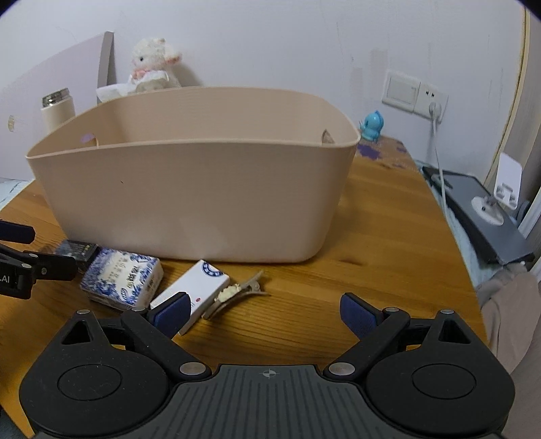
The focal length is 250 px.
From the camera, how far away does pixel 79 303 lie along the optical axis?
0.566ft

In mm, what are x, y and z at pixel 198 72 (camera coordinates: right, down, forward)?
(-192, -439, 551)

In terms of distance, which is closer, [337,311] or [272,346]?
[272,346]

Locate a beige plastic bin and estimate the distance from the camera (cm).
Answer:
[189,203], 16.3 cm

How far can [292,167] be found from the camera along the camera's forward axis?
0.147m

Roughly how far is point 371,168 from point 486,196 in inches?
13.57

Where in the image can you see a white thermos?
[57, 108]

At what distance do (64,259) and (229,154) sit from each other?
14.6 centimetres

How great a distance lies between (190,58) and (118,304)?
2.116 feet

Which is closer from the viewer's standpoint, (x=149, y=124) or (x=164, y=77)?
(x=149, y=124)

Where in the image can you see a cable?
[436,111]

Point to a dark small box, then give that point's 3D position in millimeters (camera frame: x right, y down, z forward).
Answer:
[76, 250], at (-182, 13, 186)

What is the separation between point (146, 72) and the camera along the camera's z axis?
46.3 cm

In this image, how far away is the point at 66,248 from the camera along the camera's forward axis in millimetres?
186

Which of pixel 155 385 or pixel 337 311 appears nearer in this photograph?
pixel 155 385

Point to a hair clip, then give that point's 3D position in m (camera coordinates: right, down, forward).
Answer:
(237, 294), at (-0.024, 0.043, 0.182)

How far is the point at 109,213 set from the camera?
0.554 ft

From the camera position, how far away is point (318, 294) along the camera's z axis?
0.206m

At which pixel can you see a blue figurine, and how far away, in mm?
[372,125], 489 mm

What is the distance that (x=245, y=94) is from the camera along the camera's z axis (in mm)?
286

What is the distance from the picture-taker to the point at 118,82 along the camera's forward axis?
587mm

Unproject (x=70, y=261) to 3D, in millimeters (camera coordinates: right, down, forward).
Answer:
(-154, 20, 150)

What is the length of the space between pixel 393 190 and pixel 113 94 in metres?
0.617
